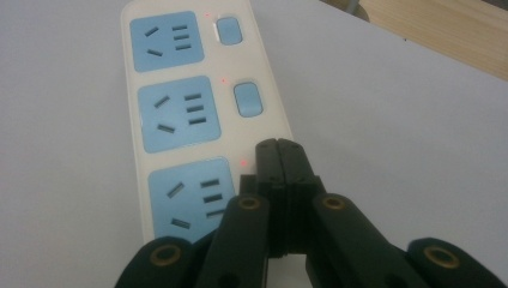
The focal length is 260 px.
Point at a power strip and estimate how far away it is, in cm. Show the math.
Location: (206, 109)
Edges: (132, 124), (283, 108)
Apparent size = sqrt((283 - 132)^2 + (124 - 108)^2) = 152 px
True size ≈ 7.0 cm
Distance = focal length * true size / apparent size = 260 * 7.0 / 152 = 12.0 cm
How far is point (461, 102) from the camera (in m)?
0.163
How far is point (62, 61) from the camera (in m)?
0.160
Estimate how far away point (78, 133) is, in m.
0.145
